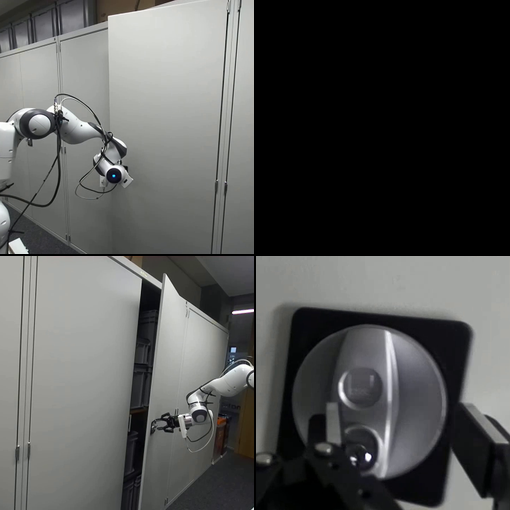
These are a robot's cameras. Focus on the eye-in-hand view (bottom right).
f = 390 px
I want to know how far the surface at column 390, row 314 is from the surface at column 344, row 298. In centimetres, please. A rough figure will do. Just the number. 3
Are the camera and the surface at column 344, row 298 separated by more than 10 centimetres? Yep.
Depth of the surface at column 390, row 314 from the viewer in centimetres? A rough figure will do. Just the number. 21
